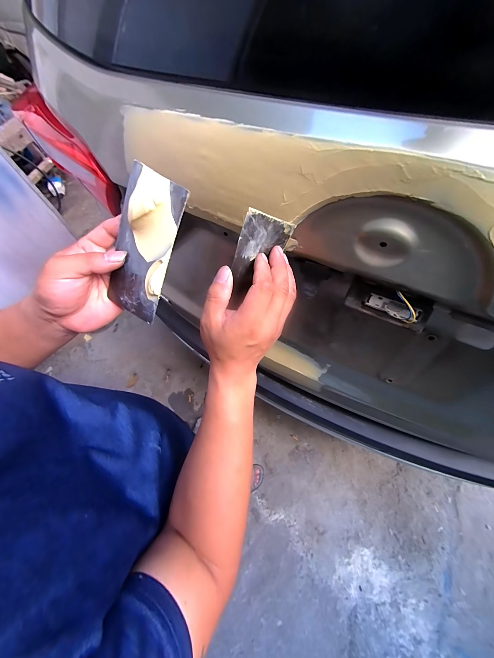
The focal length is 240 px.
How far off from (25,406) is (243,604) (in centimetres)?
123.8

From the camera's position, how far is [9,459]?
18.3 cm

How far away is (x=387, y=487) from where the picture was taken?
1.108 meters

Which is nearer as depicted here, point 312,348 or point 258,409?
point 312,348

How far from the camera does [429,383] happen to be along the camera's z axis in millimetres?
376

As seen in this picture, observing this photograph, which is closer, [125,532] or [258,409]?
[125,532]

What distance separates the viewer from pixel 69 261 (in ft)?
0.718

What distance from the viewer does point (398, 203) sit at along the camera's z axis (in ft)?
0.657

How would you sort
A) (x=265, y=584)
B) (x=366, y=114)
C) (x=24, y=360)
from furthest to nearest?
(x=265, y=584), (x=24, y=360), (x=366, y=114)

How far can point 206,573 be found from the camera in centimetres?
22.0

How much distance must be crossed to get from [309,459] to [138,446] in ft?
3.595

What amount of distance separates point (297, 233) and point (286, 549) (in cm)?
131.1

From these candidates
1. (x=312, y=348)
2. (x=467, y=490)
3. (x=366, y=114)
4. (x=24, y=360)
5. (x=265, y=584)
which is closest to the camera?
(x=366, y=114)

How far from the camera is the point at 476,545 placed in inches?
39.86

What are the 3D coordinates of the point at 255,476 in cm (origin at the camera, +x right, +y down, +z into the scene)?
(3.8, 69.5, 112.0)

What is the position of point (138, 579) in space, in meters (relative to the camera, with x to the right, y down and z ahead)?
(-0.089, 0.205, 0.196)

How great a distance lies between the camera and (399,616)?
36.40 inches

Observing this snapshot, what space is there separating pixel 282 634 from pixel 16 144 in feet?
10.282

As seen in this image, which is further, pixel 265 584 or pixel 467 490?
pixel 467 490

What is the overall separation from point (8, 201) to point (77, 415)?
146.2 centimetres

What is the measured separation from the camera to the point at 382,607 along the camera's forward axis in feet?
3.095

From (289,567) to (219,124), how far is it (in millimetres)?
1428

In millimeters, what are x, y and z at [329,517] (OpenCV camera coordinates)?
(374, 858, 1083)
